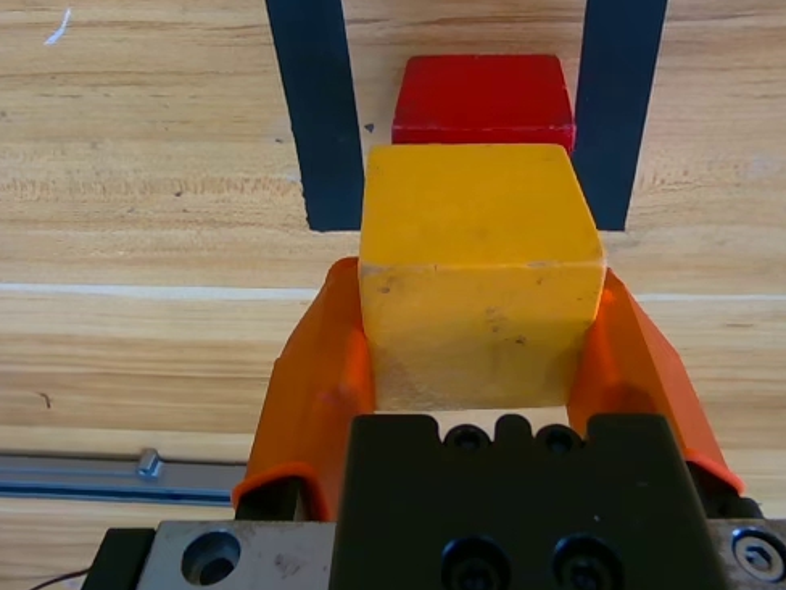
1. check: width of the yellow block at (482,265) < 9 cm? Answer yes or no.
yes
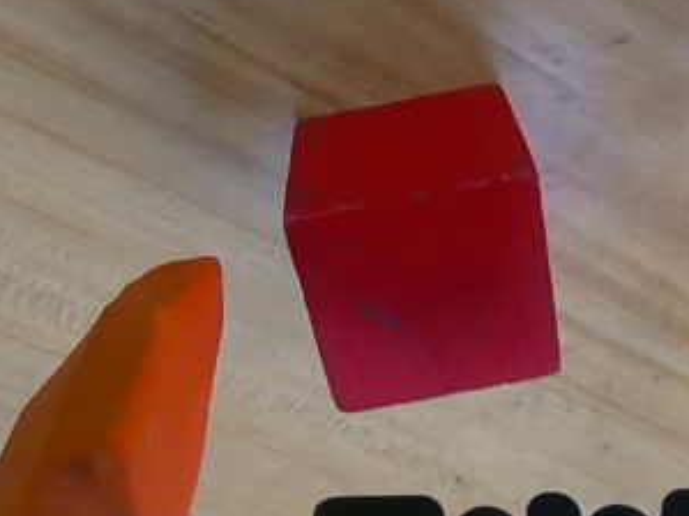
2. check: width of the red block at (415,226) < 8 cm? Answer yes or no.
yes
